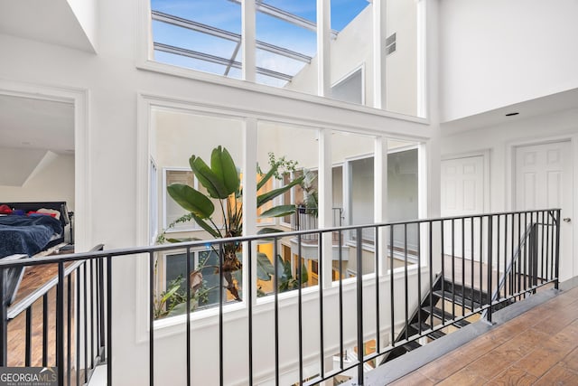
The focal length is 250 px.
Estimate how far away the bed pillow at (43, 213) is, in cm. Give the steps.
Endpoints: (28, 212), (59, 214)
Actual size ≈ 40.9 cm
Apparent size = √((59 − 28)² + (214 − 212)²) = 31 px
Depth = focal length × actual size / apparent size = 250 × 40.9 / 31 = 329.8 cm
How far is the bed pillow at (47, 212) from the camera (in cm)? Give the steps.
Endpoints: (37, 210), (60, 216)
Actual size ≈ 31.3 cm
Apparent size = √((60 − 37)² + (216 − 210)²) = 24 px
Depth = focal length × actual size / apparent size = 250 × 31.3 / 24 = 326.0 cm
